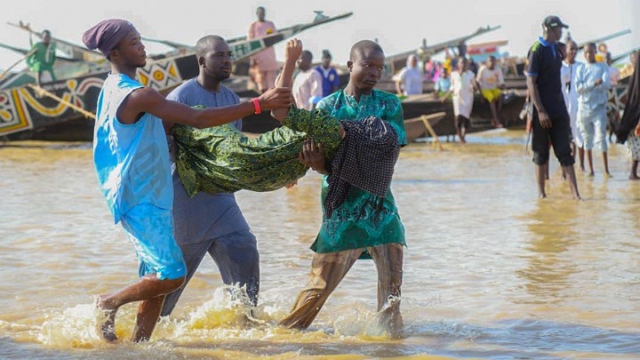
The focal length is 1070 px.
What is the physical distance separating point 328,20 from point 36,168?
291 inches

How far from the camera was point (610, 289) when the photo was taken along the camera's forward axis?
20.8 feet

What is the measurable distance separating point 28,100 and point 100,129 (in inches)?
619

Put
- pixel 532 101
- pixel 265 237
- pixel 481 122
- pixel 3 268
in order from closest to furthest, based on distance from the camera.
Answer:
pixel 3 268, pixel 265 237, pixel 532 101, pixel 481 122

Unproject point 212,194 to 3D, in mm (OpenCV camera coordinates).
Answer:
(-509, 67, 5031)

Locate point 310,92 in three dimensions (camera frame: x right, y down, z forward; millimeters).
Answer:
(-138, -1305, 15820)

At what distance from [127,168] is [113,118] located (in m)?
0.22

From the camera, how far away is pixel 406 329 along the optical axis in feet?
17.6

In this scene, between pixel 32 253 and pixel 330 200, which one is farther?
pixel 32 253

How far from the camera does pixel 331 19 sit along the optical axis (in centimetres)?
2030

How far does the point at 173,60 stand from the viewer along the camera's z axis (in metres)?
19.5

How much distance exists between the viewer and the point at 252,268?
520 cm

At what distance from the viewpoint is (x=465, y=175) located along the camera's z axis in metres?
14.0

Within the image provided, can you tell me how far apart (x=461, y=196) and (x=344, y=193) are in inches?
269

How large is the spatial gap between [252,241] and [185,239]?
1.07ft

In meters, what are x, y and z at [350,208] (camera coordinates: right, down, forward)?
(0.14, 0.13, 4.91)

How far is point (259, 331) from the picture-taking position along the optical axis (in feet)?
17.1

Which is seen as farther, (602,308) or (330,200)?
(602,308)

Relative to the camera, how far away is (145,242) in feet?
14.8

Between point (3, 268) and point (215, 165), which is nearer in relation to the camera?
point (215, 165)

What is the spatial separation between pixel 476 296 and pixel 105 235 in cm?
359

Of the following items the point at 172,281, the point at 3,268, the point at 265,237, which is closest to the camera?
the point at 172,281

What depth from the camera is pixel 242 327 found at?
209 inches
